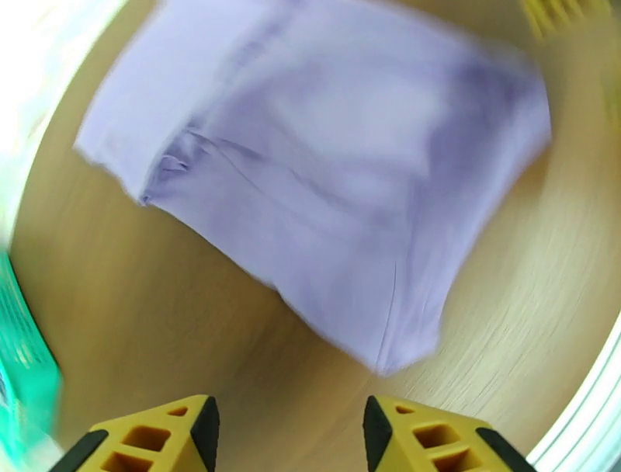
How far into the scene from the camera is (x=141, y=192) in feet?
0.907

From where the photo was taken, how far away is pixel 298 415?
0.213m

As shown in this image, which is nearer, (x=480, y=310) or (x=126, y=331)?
(x=480, y=310)

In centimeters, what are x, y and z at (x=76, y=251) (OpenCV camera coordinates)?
(-25.8, 0.8, 31.6)

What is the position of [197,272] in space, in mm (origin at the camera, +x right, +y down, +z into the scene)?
(-78, 21, 248)

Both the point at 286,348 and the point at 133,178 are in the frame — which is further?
the point at 133,178

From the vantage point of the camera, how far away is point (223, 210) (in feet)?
0.793

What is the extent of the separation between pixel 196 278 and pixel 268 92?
156 millimetres

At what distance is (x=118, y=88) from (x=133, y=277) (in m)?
0.213

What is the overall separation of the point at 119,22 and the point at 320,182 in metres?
0.426

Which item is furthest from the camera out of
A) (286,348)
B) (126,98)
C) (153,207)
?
(126,98)

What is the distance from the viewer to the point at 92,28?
345mm

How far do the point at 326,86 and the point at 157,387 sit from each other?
29.3 centimetres

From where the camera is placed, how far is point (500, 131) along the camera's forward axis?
0.570ft

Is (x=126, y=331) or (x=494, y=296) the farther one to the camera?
(x=126, y=331)

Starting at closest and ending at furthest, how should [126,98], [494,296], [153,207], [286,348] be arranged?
1. [494,296]
2. [286,348]
3. [153,207]
4. [126,98]

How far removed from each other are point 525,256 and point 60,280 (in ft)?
1.566

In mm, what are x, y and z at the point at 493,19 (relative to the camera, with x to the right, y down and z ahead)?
(160, -183, 173)

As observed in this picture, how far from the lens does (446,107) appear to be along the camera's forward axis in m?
0.188

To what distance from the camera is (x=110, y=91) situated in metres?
0.289

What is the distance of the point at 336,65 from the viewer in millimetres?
216

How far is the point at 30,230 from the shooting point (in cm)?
37.5
